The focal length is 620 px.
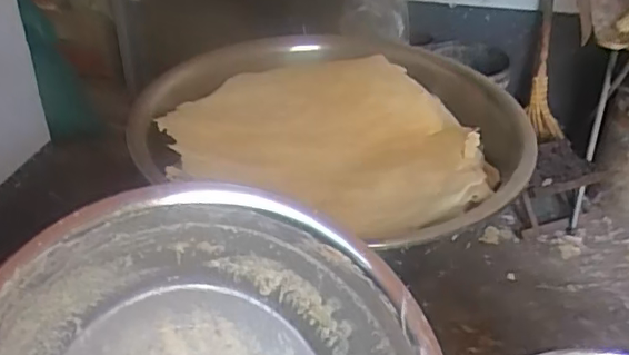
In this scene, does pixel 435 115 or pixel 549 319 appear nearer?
pixel 435 115

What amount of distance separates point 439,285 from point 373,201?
865mm

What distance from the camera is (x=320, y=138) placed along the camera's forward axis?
44.75 inches

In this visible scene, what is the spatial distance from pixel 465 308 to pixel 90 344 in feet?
3.79

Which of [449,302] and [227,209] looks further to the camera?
[449,302]

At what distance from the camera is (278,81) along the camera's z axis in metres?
1.22

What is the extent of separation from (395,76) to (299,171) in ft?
1.01

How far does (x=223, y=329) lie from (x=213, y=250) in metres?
0.12

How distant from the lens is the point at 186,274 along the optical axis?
0.87 meters

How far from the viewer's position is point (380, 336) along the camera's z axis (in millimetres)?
797

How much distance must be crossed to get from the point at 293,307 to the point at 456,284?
0.97m

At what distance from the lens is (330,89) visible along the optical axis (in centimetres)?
119.7

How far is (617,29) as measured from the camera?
1571 millimetres

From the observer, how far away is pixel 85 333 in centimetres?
80.9

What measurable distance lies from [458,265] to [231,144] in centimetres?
89.4

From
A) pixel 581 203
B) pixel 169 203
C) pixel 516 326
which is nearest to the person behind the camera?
pixel 169 203

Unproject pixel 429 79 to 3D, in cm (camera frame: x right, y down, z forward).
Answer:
(23.7, -20.2, 130.7)

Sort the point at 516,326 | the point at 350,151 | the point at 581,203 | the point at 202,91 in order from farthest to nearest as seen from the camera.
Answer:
the point at 581,203 → the point at 516,326 → the point at 202,91 → the point at 350,151

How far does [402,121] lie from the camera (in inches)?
45.03

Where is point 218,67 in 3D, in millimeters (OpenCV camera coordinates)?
(-189, -216, 1217)

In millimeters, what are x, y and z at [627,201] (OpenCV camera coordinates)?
(975, 77, 2007)

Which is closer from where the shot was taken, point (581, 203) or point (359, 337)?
point (359, 337)

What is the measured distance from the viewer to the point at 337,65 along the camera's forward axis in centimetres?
129.0
